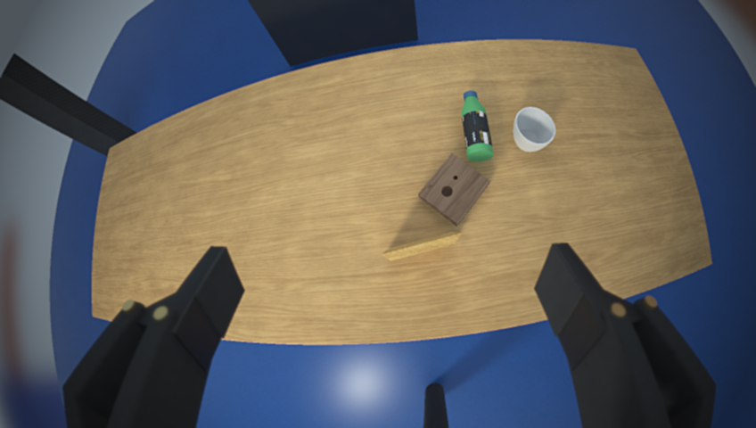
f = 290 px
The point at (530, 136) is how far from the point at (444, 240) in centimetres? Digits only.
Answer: 30
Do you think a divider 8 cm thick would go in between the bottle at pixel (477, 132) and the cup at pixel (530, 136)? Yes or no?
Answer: No.
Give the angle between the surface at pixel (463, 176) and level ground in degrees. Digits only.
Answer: 0
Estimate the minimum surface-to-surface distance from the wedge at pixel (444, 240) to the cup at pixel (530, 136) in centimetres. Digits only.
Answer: 21
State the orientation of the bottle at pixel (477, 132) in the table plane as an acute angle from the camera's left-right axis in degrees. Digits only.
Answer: 90
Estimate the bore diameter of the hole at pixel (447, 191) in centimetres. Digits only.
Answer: 2
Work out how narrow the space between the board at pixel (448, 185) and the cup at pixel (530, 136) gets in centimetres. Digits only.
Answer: 10
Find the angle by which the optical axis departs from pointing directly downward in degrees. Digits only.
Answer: 17
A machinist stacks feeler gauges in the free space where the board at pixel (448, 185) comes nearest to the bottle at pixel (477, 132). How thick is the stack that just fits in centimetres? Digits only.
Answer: 1
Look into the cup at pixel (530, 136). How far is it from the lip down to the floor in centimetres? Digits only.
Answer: 6
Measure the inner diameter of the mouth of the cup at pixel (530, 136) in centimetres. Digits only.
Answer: 8
